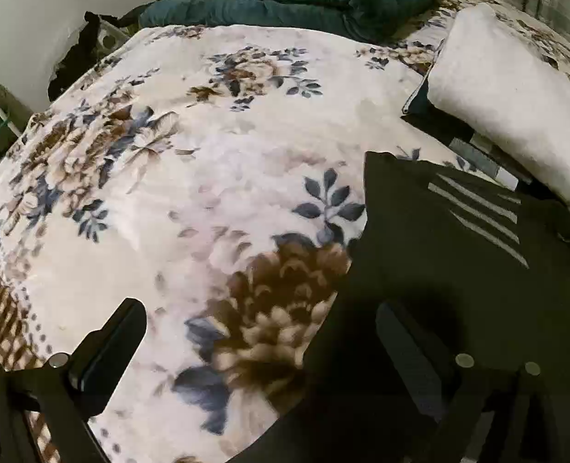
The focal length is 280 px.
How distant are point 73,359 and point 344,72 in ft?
1.370

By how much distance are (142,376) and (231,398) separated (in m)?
0.077

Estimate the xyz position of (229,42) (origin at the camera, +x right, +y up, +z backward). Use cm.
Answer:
(-10.1, 37.0, -46.1)

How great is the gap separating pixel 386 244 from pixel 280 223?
86 mm

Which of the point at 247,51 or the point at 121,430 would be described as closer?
the point at 121,430

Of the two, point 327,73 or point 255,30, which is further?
point 255,30

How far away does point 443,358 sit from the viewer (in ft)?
0.241

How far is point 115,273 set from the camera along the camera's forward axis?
9.66 inches

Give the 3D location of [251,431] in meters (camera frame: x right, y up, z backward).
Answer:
(-0.019, -0.142, -0.163)

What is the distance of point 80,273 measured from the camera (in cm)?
25.8

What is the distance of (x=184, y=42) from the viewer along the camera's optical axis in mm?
508

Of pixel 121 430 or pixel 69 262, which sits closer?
pixel 121 430

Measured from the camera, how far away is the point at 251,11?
0.482 m

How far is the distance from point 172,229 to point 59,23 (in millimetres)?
1561

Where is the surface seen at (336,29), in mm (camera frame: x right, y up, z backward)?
(102, 353, -407)

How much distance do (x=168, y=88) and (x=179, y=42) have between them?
9.07 inches

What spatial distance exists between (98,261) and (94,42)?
1398 millimetres

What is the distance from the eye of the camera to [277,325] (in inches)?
7.77

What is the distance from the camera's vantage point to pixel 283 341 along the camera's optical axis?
19.2 cm

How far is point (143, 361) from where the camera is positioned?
192mm

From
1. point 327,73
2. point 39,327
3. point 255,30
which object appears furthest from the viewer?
point 255,30

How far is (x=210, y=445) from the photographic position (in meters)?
0.159

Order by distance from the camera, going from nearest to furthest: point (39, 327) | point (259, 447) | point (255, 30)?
point (259, 447)
point (39, 327)
point (255, 30)
